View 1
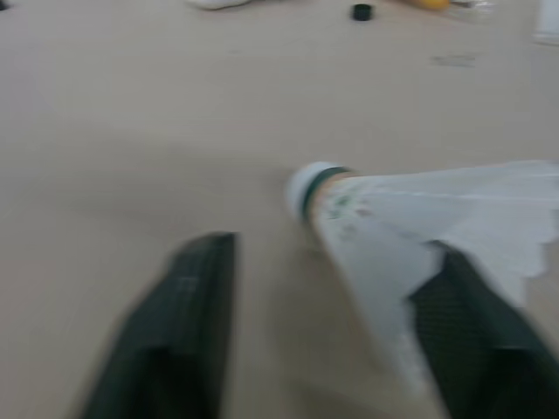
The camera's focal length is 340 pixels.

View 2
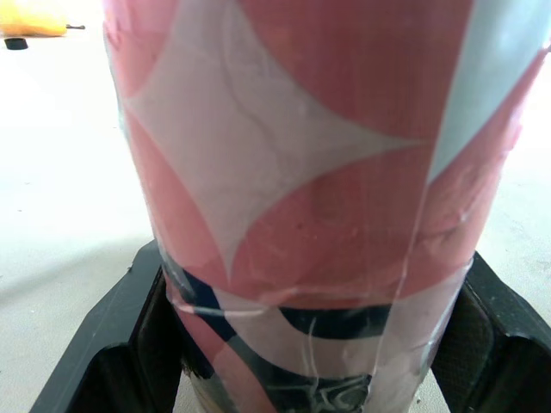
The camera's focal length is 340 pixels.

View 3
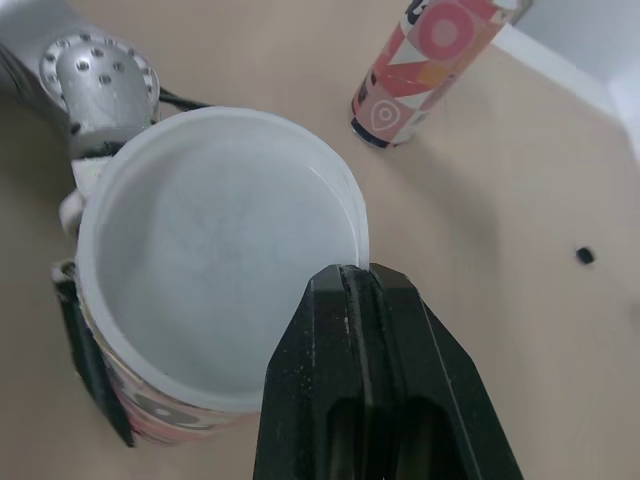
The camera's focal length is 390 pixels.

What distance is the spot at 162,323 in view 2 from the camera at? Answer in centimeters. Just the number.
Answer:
6.6
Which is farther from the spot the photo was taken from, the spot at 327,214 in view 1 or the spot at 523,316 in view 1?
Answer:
spot at 327,214 in view 1
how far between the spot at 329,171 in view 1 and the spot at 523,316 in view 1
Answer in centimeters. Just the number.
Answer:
8.4
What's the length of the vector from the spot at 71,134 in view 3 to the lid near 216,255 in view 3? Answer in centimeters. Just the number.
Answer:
14.6
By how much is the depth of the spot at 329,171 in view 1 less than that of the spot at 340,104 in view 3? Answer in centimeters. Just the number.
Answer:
24.3
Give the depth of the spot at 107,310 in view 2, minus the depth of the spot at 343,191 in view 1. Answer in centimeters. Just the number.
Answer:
-5.9
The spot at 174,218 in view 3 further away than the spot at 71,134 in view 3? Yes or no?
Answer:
no
